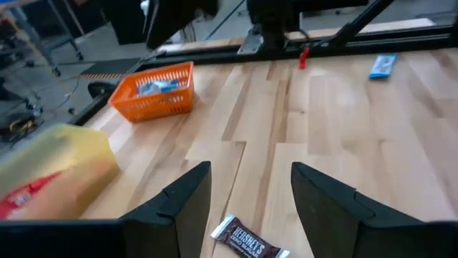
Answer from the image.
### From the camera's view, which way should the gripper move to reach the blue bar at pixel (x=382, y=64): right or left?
right

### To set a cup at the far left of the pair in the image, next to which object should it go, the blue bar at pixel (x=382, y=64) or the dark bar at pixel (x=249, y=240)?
the dark bar

